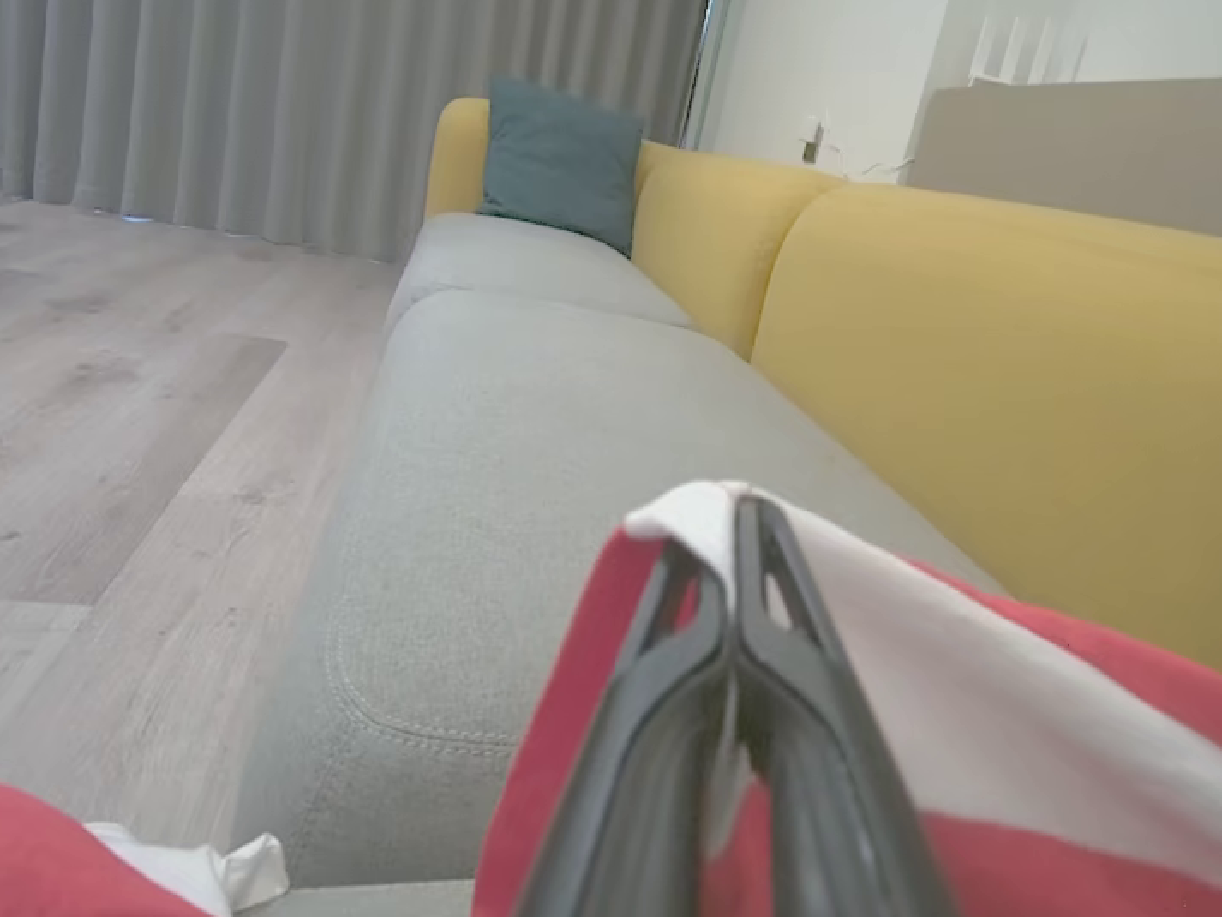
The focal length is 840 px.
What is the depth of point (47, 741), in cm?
75.8
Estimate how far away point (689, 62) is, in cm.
343.9
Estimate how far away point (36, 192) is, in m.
2.912
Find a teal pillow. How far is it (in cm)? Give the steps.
Pixel: (561, 143)
Endpoints: (488, 143), (633, 185)
Size in the image = √((633 - 488)² + (185 - 143)²) = 151 px
True size ≈ 44.1 cm
Depth = focal length × true size / size in the image = 840 × 44.1 / 151 = 245.3 cm
